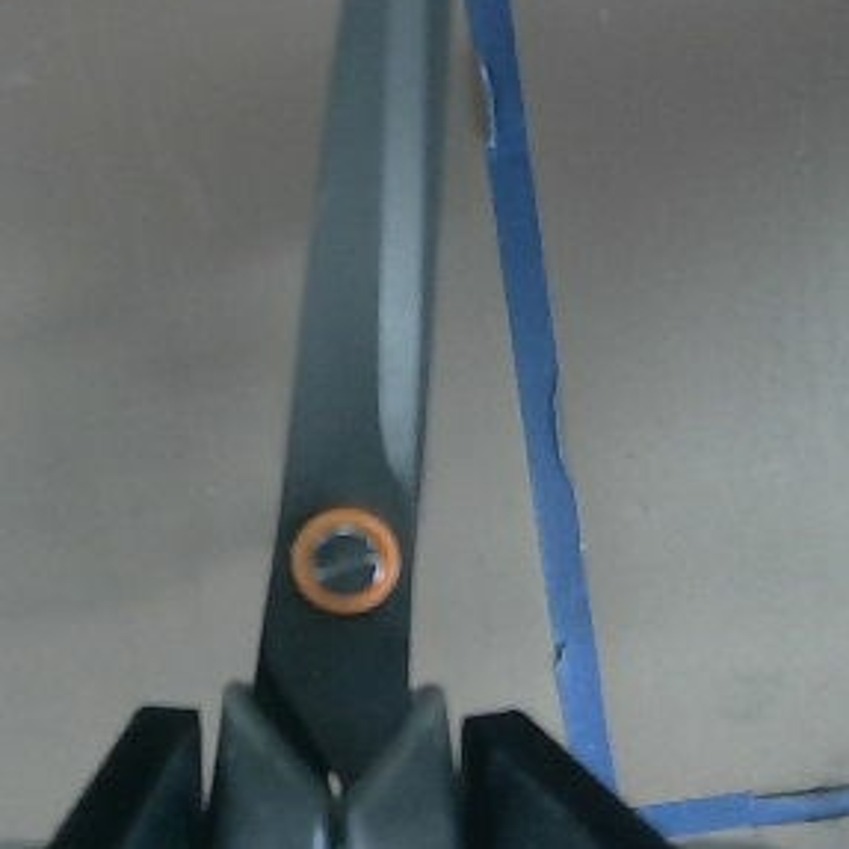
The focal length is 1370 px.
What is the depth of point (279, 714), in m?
0.139
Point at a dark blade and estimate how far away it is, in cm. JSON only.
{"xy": [335, 670], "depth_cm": 13.8}
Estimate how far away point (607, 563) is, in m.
0.331
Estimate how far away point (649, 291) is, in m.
0.318
